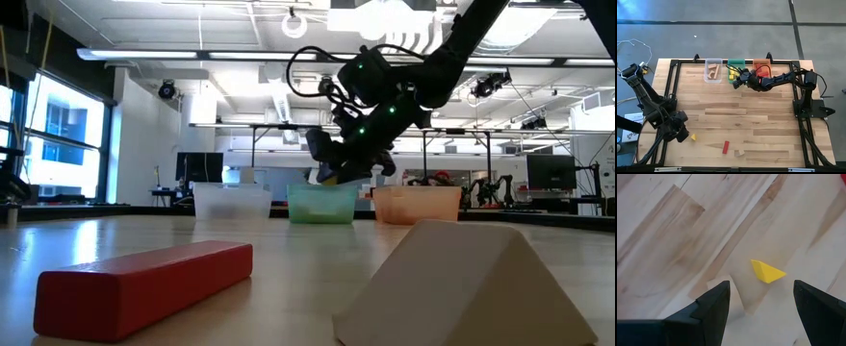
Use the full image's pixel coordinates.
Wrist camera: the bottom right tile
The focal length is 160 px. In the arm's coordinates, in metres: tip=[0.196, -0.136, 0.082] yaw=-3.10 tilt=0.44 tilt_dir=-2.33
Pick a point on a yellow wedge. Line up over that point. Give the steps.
Yellow wedge: at (766, 271)
Going straight down, the gripper lands at: (733, 272)
Gap right in the image ≈ 0.033 m
Gap up in the image ≈ 0.004 m
Image right, in the arm's axes = (cos(yaw), sin(yaw)) = (cos(-3.10), sin(-3.10)) = (-0.999, -0.042)
Image up, in the arm's axes = (-sin(yaw), cos(yaw)) = (0.042, -0.999)
Move = gap right · image right + gap up · image up = 0.033 · (-0.999, -0.042) + 0.004 · (0.042, -0.999) = (-0.033, -0.005) m
Goal = tip + move = (0.196, -0.136) + (-0.033, -0.005) = (0.163, -0.141) m
Length of the move = √((-0.033)² + (-0.005)²) = 0.033 m
Lined up before moving (within 0.02 m)? 0.033 ≥ 0.02, so no
